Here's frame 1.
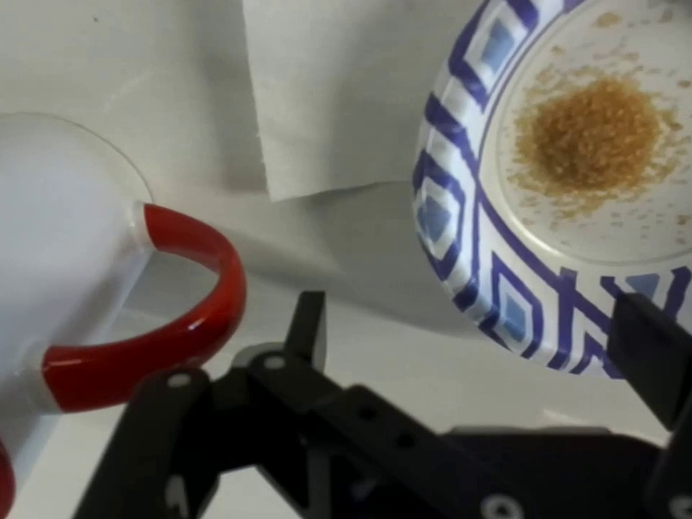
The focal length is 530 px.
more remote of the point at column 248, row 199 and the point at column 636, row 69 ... The point at column 248, row 199.
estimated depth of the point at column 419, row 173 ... 150 millimeters.
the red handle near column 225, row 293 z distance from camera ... 144 millimeters.
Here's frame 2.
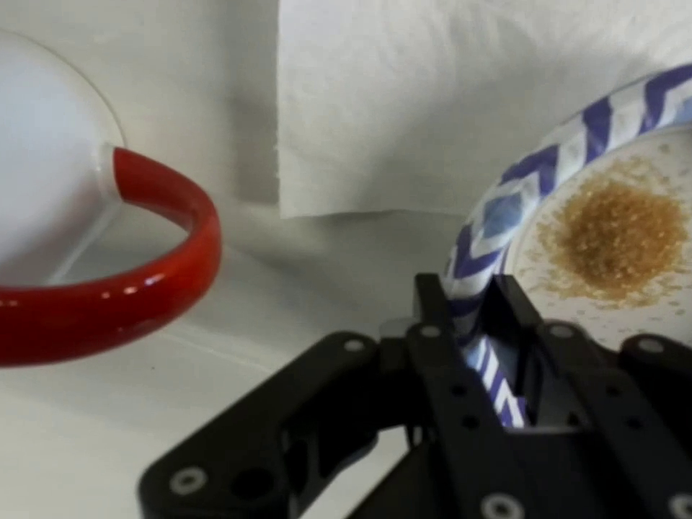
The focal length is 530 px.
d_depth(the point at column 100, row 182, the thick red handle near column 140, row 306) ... 47 millimeters.
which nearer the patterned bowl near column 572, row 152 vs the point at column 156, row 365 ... The patterned bowl near column 572, row 152.
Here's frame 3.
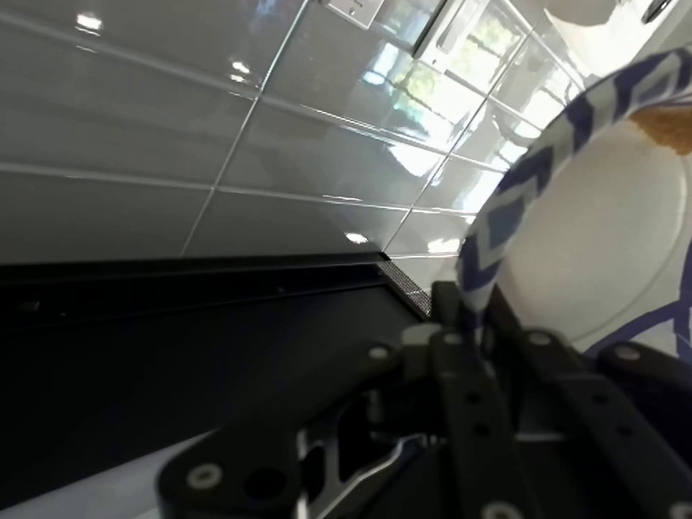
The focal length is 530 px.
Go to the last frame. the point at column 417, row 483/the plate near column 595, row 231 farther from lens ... The plate near column 595, row 231.
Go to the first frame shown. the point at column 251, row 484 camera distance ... 303 millimeters.
